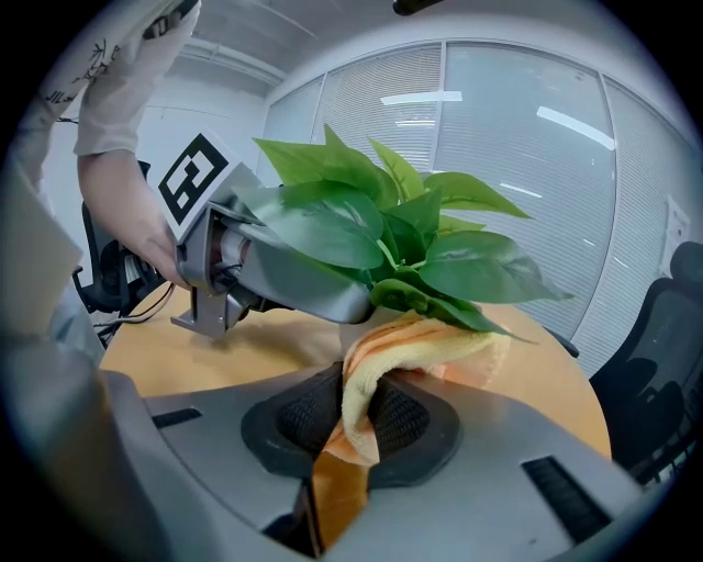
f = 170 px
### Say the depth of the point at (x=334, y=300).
9.5 centimetres.

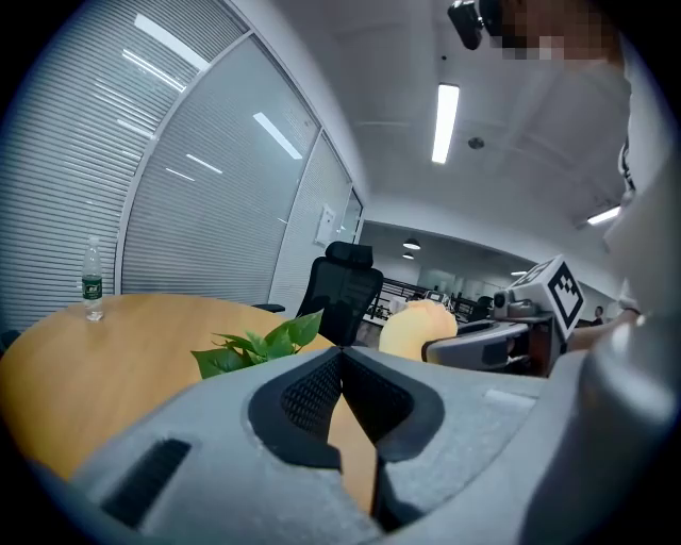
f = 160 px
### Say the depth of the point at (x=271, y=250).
131.6 centimetres.

